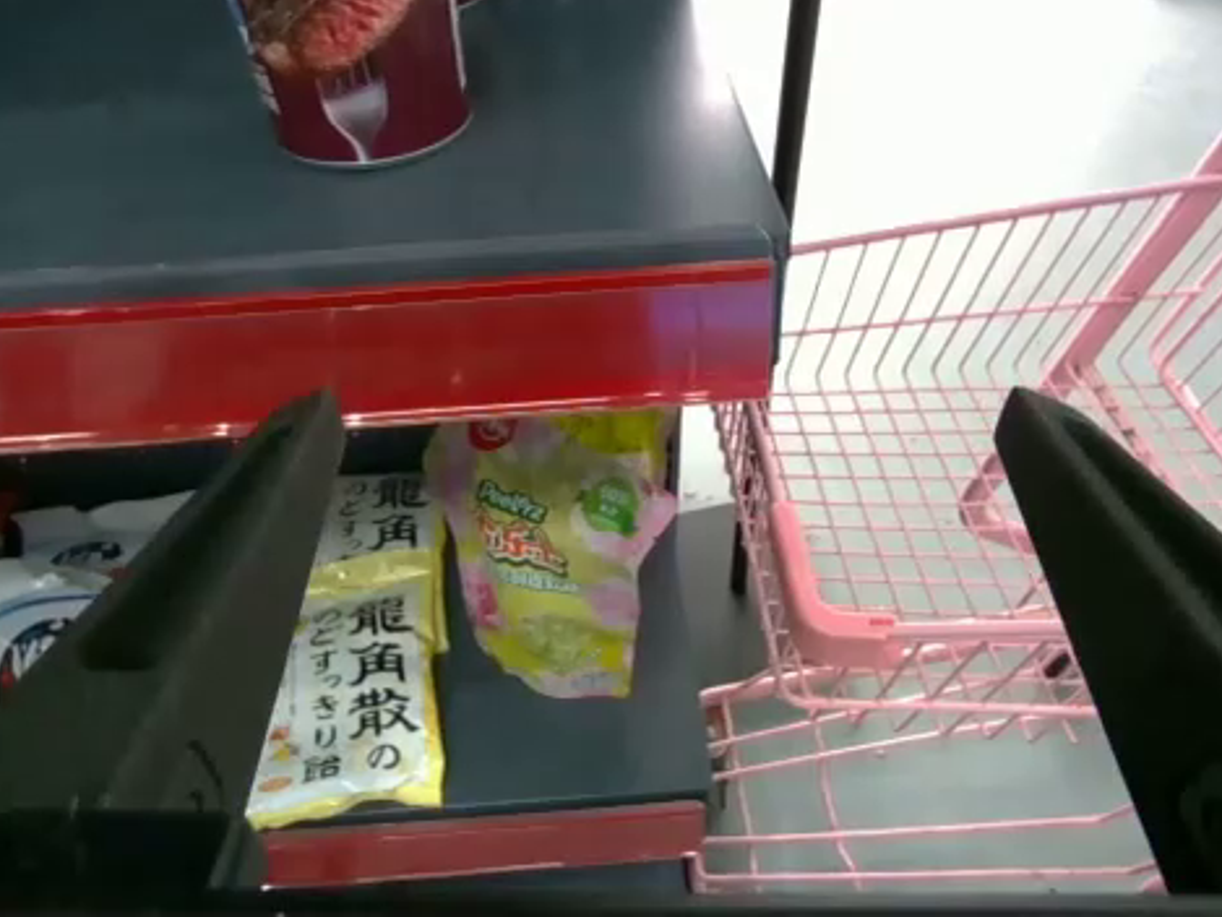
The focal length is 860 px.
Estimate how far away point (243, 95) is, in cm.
27.7
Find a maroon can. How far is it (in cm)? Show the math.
Position in the image: (350, 40)
Endpoints: (256, 74), (462, 74)
Span in pixels = 462 - 256 = 206 px
Actual span: about 5.7 cm
Distance = focal length * actual span / span in pixels = 860 * 5.7 / 206 = 23.8 cm
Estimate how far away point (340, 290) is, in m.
0.217
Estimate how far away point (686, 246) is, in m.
0.226
